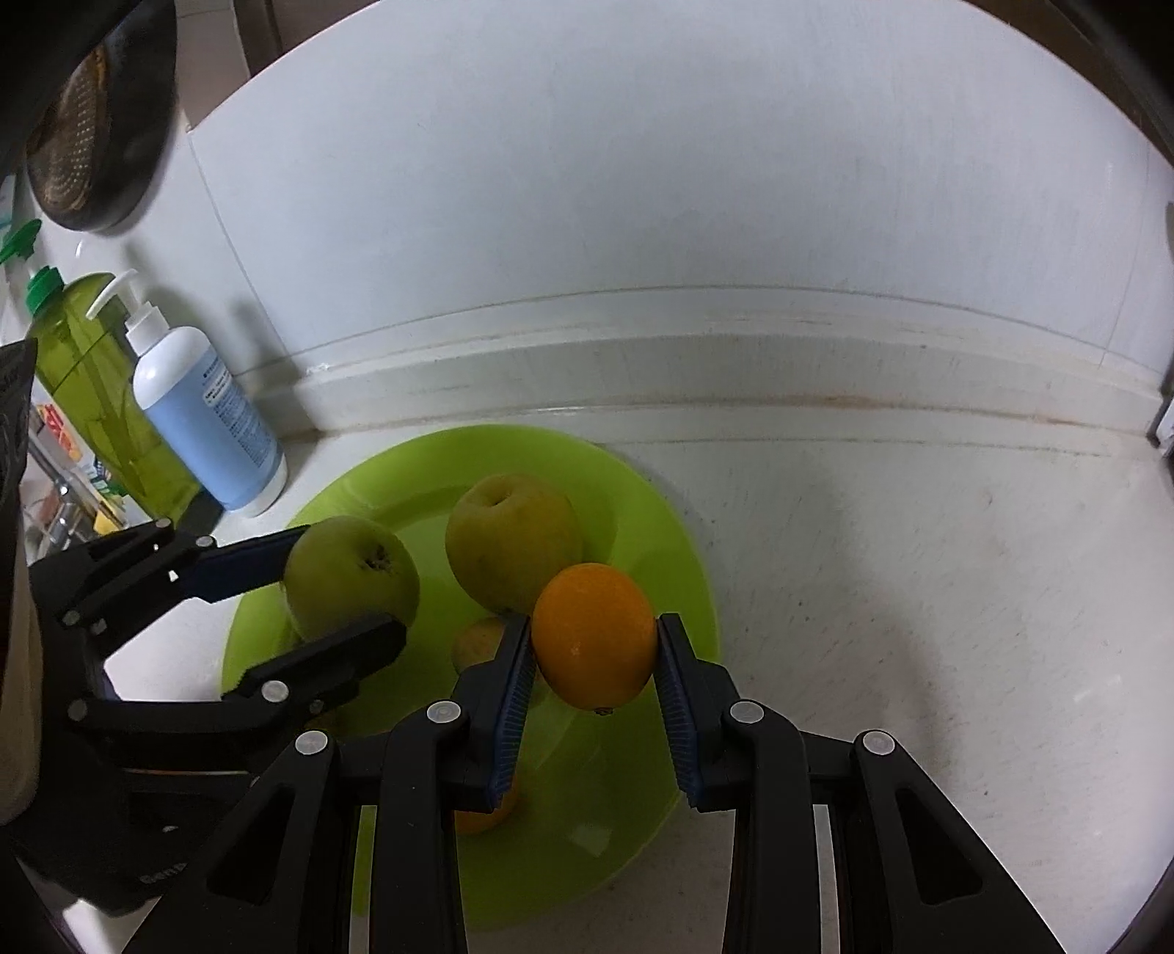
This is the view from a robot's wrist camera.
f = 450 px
To pick up the orange near (593,627), how wide is it across (cm)? ~3.0cm
Give the depth of the lime green plate relative to the camera. Use cm. ~11.9cm
